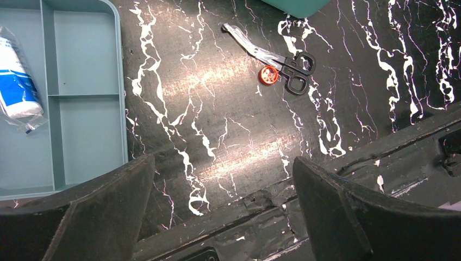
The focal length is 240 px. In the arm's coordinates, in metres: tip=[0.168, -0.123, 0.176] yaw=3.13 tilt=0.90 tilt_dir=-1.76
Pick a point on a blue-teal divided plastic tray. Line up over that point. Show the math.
Blue-teal divided plastic tray: pixel (66, 30)
Where the gripper would land: (197, 146)
Offset right in the image: about -0.156 m
Offset up in the image: about 0.139 m
Image right, in the arm's axes = (cos(yaw), sin(yaw)) = (cos(3.13), sin(3.13)) = (-1.000, 0.012)
Image up, in the arm's axes = (-sin(yaw), cos(yaw)) = (-0.012, -1.000)
Move = offset right * image right + offset up * image up = -0.156 * (-1.000, 0.012) + 0.139 * (-0.012, -1.000) = (0.154, -0.141) m
New position = tip + move = (0.168, -0.123) + (0.154, -0.141) = (0.322, -0.264) m
Length of the move = sqrt(0.154^2 + (-0.141)^2) = 0.209 m
Lined up to begin with (within 0.02 m)? 0.209 >= 0.02, so no
